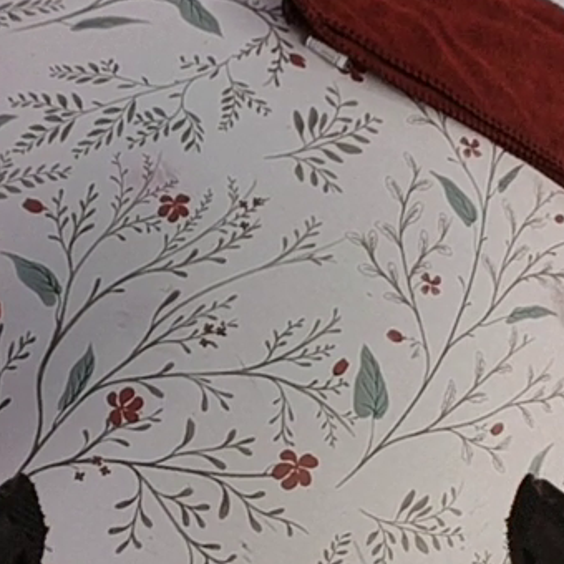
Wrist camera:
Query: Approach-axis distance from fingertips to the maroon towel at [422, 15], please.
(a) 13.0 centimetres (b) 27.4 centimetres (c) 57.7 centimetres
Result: b
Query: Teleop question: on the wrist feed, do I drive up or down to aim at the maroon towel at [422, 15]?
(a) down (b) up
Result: b
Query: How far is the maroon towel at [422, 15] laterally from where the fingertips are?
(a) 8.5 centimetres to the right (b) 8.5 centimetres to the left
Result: a
